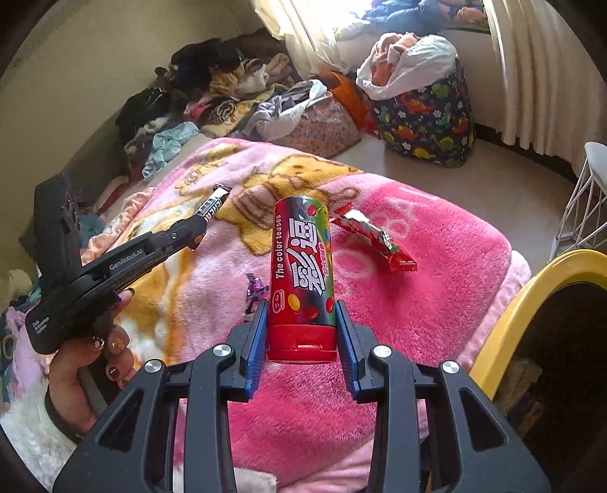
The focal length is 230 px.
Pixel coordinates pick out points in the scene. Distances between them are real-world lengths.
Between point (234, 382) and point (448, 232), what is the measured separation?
0.712ft

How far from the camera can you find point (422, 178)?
935mm

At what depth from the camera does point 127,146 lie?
3.825 ft

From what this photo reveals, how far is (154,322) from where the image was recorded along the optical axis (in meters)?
0.259

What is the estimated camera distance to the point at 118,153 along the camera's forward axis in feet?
4.663

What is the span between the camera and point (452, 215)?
20.6 cm

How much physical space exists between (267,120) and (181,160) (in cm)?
51.8

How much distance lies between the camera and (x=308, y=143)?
120.9cm

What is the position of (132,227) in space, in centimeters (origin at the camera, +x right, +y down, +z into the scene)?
(-53.6, -6.7, 58.7)

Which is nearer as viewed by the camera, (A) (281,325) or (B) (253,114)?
(A) (281,325)

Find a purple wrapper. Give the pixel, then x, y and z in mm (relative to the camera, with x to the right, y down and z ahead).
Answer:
[255,288], at (-41, 34, 199)

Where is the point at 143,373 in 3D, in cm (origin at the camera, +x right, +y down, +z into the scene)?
(-5.6, 4.4, 5.9)

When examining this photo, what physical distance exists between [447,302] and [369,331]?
0.365 ft

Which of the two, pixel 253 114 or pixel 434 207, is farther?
pixel 253 114

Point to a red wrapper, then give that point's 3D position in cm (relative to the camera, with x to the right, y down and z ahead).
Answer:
(374, 237), at (6.4, -1.1, 20.2)

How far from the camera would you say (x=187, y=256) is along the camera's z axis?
0.311 meters

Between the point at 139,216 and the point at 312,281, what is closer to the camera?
the point at 312,281

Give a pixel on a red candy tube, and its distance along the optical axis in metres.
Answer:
(301, 273), 0.112 metres

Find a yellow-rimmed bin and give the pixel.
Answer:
[531, 303]

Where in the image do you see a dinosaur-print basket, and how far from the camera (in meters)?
[425, 117], 0.754 meters

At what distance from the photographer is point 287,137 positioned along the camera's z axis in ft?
3.869

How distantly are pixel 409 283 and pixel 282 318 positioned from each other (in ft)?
0.414
